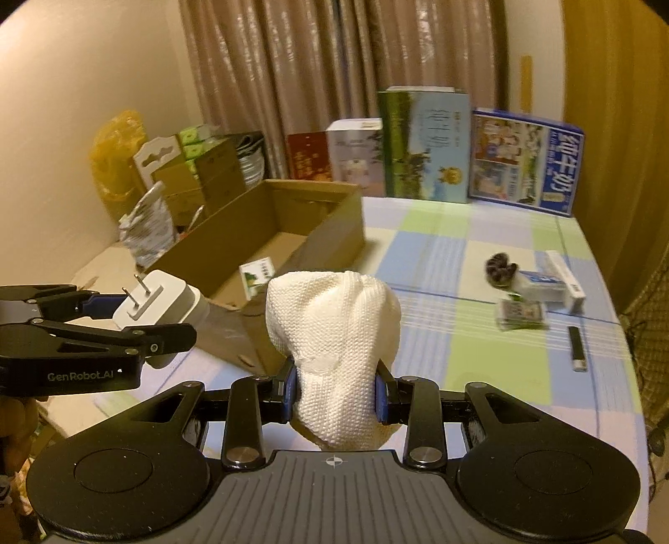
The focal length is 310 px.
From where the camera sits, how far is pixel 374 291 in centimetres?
13.2

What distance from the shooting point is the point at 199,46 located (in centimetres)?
142.6

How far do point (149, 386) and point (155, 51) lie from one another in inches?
82.58

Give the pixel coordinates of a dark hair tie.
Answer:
[500,268]

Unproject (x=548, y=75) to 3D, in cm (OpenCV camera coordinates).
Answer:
(61.4, -61.2, 57.4)

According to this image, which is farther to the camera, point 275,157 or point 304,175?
point 275,157

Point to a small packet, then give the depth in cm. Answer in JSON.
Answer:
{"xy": [519, 313], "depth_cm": 40.8}

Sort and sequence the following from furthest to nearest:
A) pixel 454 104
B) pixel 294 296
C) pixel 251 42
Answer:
pixel 251 42
pixel 454 104
pixel 294 296

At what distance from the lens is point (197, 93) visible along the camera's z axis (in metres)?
1.634

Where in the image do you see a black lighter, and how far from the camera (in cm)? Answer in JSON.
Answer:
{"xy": [575, 349], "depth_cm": 35.4}

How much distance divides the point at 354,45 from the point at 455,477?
1.705 meters

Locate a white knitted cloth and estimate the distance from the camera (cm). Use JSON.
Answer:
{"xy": [335, 331], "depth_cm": 12.2}

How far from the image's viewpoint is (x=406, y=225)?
2.158 ft

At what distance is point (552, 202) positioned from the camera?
0.617 meters

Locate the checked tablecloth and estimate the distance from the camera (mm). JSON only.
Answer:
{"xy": [451, 250], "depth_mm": 575}

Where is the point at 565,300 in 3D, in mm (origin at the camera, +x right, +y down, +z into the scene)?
(377, 16, 409)

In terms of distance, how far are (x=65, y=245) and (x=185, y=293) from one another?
5.513 feet

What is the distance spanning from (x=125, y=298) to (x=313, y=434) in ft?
0.605

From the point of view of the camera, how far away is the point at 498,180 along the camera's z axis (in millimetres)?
659

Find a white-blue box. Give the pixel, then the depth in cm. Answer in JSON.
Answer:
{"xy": [552, 284], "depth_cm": 40.5}

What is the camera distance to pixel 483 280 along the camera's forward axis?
50.0 cm

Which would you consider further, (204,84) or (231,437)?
(204,84)

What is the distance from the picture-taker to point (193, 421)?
0.239 ft
